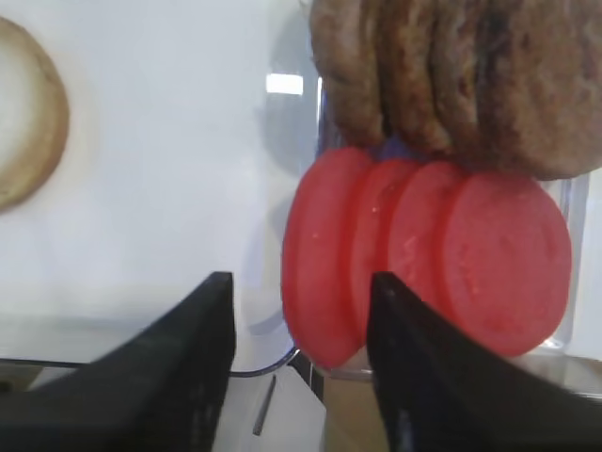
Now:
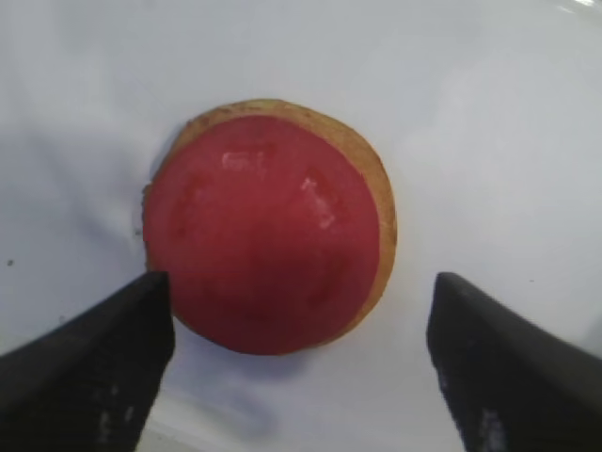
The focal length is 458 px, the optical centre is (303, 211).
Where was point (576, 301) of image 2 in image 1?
[239, 80]
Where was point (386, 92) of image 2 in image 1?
out of view
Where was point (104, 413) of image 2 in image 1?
on the gripper
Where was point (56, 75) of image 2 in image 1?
out of view
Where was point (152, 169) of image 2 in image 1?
out of view
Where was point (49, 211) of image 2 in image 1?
out of view
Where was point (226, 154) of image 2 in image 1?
out of view
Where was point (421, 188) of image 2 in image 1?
[80, 39]
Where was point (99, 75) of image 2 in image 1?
out of view
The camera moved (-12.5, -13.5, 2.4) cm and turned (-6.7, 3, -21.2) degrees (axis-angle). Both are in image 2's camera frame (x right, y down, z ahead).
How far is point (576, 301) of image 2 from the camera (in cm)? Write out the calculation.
Same point in image 1: (239, 80)
Lens distortion: small
With the camera's turn undone = (239, 80) rotated by (6.7, -3, 21.2) degrees = (276, 0)
Parallax in y = 0 − 301 = -301 px
Pixels from centre = 0 − 211 = -211 px
Depth = (focal length × move down − pixels from centre × move ahead) / parallax = (458 × (-13.5) − (-211) × 2.4) / (-301) = (-6183 − (-506.4)) / (-301) = -5676.6 / (-301) = 18.9 cm
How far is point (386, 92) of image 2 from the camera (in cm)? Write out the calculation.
Same point in image 1: out of view, so can't triangulate
Depth ≈ 17.8 cm
